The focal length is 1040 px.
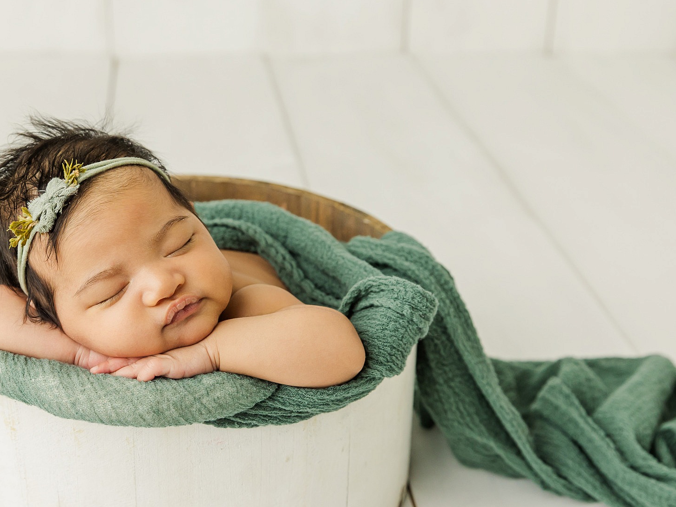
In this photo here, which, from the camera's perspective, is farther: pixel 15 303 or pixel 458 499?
pixel 458 499

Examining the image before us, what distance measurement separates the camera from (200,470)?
77 centimetres

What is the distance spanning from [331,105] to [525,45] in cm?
58

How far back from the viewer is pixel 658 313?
1.35 meters

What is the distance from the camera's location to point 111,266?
0.78m

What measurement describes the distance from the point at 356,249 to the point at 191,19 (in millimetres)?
1320

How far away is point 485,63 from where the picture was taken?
2.28 meters

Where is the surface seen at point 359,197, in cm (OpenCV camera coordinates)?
(3, -9, 163)

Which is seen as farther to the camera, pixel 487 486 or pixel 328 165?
pixel 328 165

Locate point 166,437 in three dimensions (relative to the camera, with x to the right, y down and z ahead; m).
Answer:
(-0.13, 0.13, 0.75)

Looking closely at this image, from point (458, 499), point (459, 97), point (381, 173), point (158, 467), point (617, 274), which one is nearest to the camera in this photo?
point (158, 467)

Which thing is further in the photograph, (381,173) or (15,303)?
(381,173)

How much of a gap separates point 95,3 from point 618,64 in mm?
1120

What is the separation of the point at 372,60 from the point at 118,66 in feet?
1.77

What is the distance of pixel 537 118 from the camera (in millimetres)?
1985

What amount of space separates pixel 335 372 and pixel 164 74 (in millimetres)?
1451

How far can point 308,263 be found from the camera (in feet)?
3.48

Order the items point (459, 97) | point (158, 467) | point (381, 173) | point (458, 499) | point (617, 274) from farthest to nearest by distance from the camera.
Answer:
point (459, 97)
point (381, 173)
point (617, 274)
point (458, 499)
point (158, 467)

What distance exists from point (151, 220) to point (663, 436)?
553mm

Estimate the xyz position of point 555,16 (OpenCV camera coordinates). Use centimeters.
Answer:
(47, -52, 233)

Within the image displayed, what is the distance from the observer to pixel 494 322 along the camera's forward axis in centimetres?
132

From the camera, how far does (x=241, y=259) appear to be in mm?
1053

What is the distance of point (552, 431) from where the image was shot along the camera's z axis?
3.33 ft
